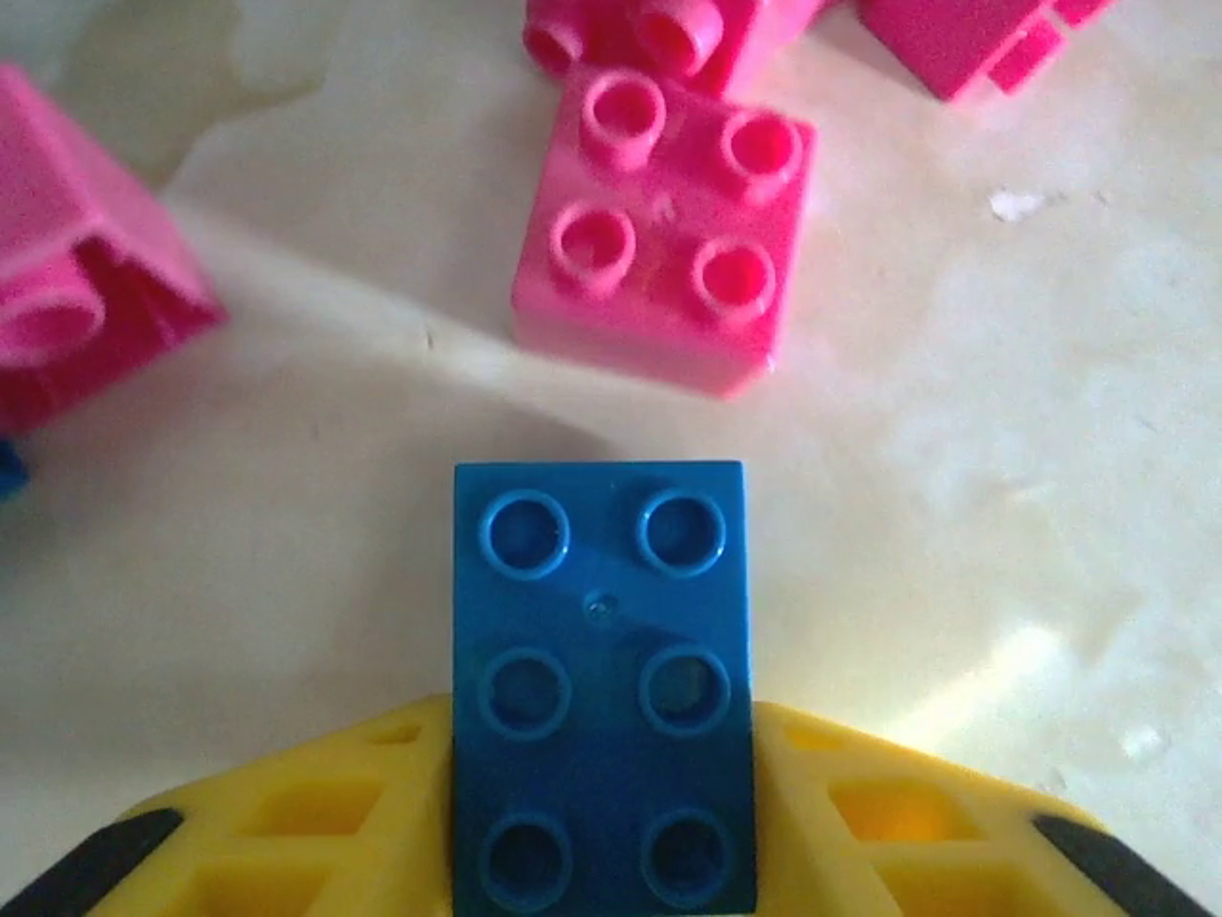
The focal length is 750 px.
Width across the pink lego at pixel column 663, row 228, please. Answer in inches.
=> 1.2 inches
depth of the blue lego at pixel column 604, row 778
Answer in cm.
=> 7.9 centimeters
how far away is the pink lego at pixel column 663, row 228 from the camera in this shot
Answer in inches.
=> 3.4 inches
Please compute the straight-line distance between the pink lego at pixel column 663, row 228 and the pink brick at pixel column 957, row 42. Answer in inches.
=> 2.2 inches
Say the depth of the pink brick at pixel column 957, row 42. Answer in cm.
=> 10.4 centimeters
